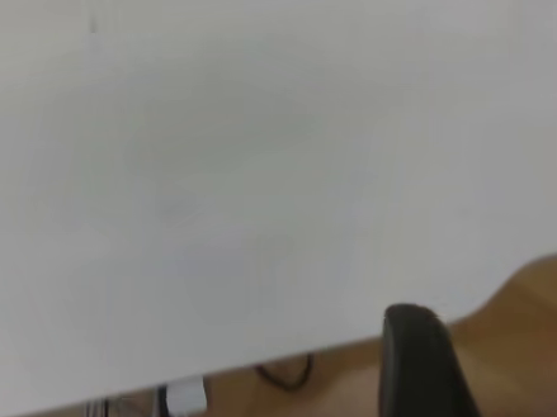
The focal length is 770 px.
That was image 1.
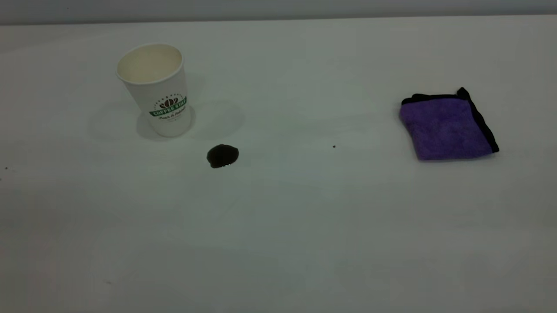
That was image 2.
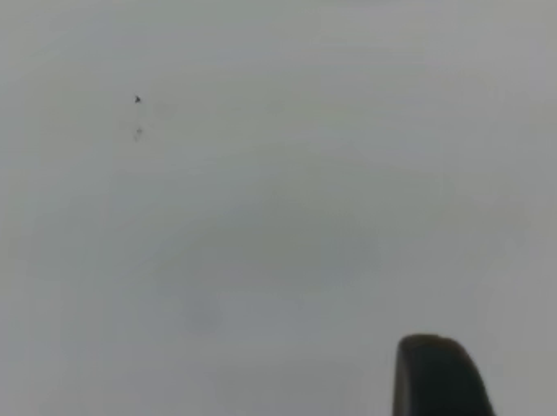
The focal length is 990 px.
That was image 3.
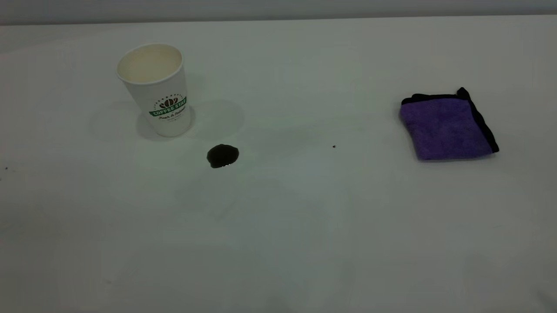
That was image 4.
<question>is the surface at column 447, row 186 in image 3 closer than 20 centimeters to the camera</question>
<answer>no</answer>
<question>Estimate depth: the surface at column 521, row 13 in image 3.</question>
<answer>56.4 centimeters</answer>
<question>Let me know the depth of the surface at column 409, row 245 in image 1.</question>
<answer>46.3 centimeters</answer>
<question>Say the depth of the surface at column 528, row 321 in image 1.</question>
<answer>126.5 centimeters</answer>
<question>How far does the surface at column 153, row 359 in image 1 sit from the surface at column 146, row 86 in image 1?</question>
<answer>17.0 centimeters</answer>
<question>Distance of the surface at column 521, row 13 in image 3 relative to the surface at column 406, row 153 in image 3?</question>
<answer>11.1 centimeters</answer>
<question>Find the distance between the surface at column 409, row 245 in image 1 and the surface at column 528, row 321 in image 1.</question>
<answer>87.8 centimeters</answer>
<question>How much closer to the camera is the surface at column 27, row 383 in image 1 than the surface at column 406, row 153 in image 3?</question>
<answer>8.1 centimeters</answer>
